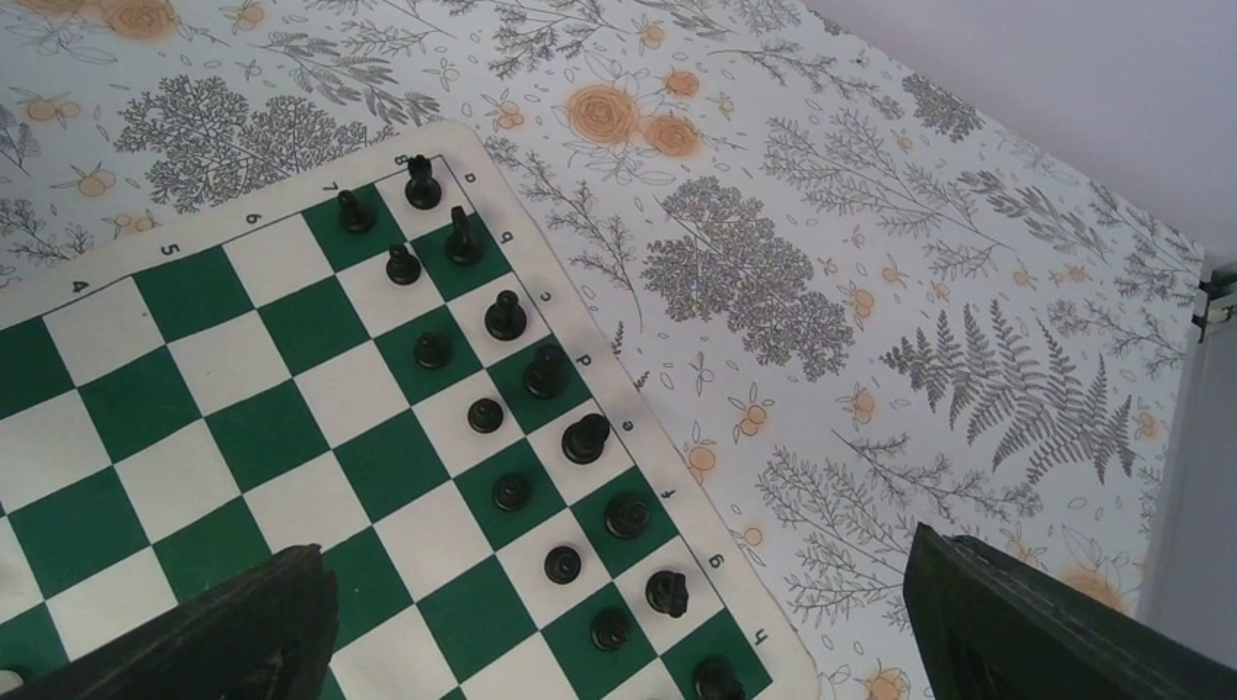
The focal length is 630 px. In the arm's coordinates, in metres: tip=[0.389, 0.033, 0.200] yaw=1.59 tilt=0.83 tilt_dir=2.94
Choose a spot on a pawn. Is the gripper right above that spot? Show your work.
Pawn: pixel (358, 218)
Going straight down, the gripper lands at: (537, 585)
Gap right in the picture ≈ -0.094 m
Gap up in the picture ≈ 0.163 m
Picture right, in the arm's axes = (cos(yaw), sin(yaw)) = (cos(1.59), sin(1.59)) = (-0.019, 1.000)
Picture up, in the arm's axes = (-sin(yaw), cos(yaw)) = (-1.000, -0.019)
Move = gap right × picture right + gap up × picture up = -0.094 × (-0.019, 1.000) + 0.163 × (-1.000, -0.019) = (-0.161, -0.097) m
New position = tip + move = (0.389, 0.033) + (-0.161, -0.097) = (0.228, -0.064) m
Distance to move = √((-0.161)² + (-0.097)²) = 0.188 m
Lined up (within 0.02 m)? 0.188 ≥ 0.02, so no
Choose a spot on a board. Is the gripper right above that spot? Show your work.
Board: pixel (229, 423)
Going straight down, the gripper lands at: (537, 585)
Gap right in the picture ≈ -0.134 m
Gap up in the picture ≈ 0.064 m
Picture right, in the arm's axes = (cos(yaw), sin(yaw)) = (cos(1.59), sin(1.59)) = (-0.019, 1.000)
Picture up, in the arm's axes = (-sin(yaw), cos(yaw)) = (-1.000, -0.019)
Move = gap right × picture right + gap up × picture up = -0.134 × (-0.019, 1.000) + 0.064 × (-1.000, -0.019) = (-0.061, -0.135) m
New position = tip + move = (0.389, 0.033) + (-0.061, -0.135) = (0.328, -0.102) m
Distance to move = √((-0.061)² + (-0.135)²) = 0.148 m
Lined up (within 0.02 m)? 0.148 ≥ 0.02, so no
